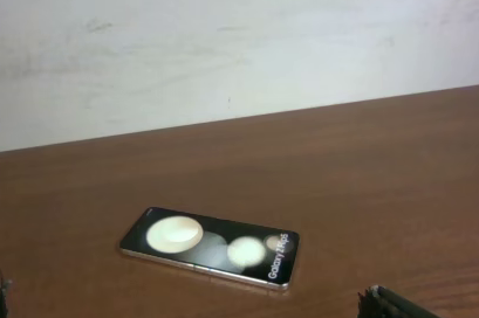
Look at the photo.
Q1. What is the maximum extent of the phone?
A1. 0.166 m.

